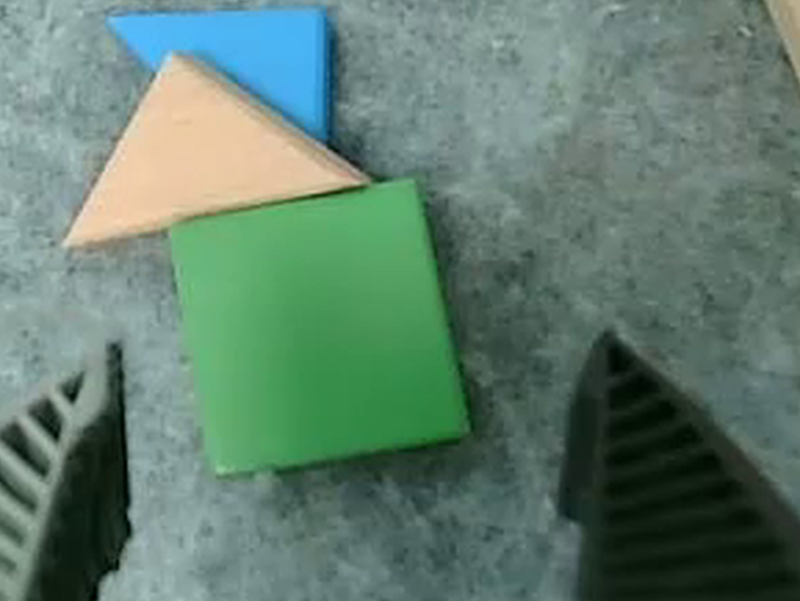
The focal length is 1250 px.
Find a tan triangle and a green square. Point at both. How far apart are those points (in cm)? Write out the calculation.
Tan triangle: at (200, 150), depth ≈ 15.9 cm
Green square: at (311, 308), depth ≈ 15.2 cm
Difference across the image ≈ 2.4 cm
Depth difference = 15.9 − 15.2 = 0.7 cm
Distance = √(difference across the image² + depth difference²) = √(2.4² + 0.7²) = 2.5 cm
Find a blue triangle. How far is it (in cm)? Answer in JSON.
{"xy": [269, 48], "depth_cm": 17.0}
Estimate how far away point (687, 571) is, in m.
0.10
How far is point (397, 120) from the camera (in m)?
0.17
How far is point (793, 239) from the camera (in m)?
0.15
